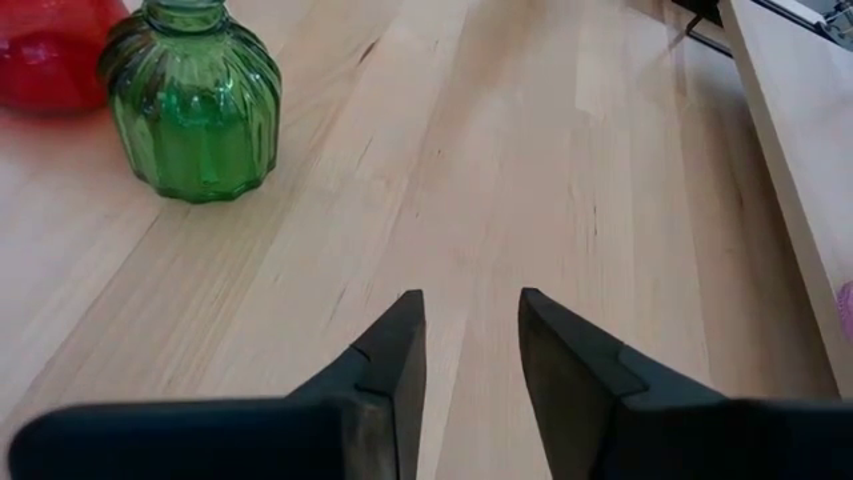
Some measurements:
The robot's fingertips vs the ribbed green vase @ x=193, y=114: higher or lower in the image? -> lower
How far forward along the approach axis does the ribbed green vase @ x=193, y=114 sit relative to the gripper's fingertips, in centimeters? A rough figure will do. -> approx. 7 centimeters
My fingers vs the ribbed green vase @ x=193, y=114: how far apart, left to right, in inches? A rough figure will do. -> 4 inches to the left
